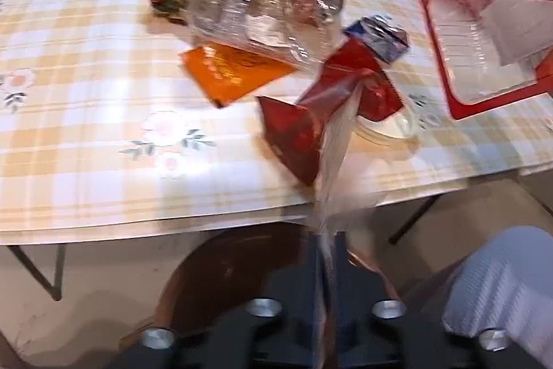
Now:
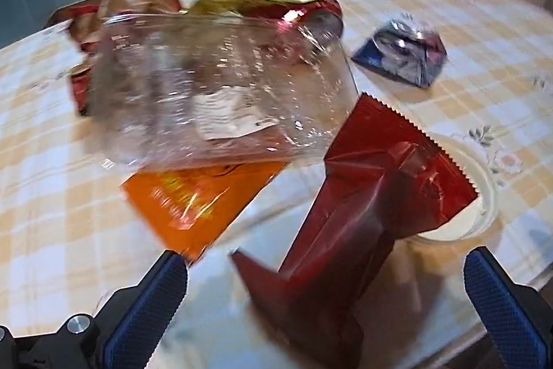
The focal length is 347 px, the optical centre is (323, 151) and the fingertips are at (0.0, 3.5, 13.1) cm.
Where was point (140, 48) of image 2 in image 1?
out of view
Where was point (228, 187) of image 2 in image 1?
[252, 73]
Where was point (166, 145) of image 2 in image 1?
[224, 34]
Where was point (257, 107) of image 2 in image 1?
[281, 33]
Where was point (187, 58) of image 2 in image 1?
out of view
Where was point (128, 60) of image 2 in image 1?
out of view
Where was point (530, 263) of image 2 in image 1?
[432, 173]
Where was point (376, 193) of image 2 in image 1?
[348, 79]
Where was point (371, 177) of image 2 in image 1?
[347, 75]
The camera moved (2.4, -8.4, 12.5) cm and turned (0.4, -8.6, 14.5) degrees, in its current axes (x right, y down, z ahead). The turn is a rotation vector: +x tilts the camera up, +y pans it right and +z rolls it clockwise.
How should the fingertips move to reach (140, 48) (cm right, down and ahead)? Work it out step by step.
Match in image 1: out of view, so can't triangulate
Estimated depth ≈ 21.1 cm
Right of the camera ≈ -12.8 cm
Down from the camera ≈ -7.2 cm
Offset = (right, down, depth) - fingertips = (-12.8, -7.2, 21.1) - (0.0, 3.5, 13.1) = (-12.8, -10.7, 8.0) cm
Is that point where the fingertips would close? no
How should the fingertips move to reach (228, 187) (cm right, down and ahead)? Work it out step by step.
Match in image 1: (252, 73)
Lens distortion: small
Corrected for the turn = (252, 73) rotated by (-0.4, 8.6, -14.5) degrees = (288, 91)
Disparity in y = 91 - 187 = -96 px
Pixels from centre = 91 - 151 = -60 px
Depth = (focal length * move down - pixels from centre * move ahead) / disparity = (347 * (-8.4) - (-60) * 12.5) / (-96) = (-2914.8 - (-750)) / (-96) = -2164.8 / (-96) = 22.6 cm
Right of the camera ≈ -6.3 cm
Down from the camera ≈ 2.4 cm
Offset = (right, down, depth) - fingertips = (-6.3, 2.4, 22.6) - (0.0, 3.5, 13.1) = (-6.3, -1.1, 9.5) cm
Is that point where the fingertips would close? no
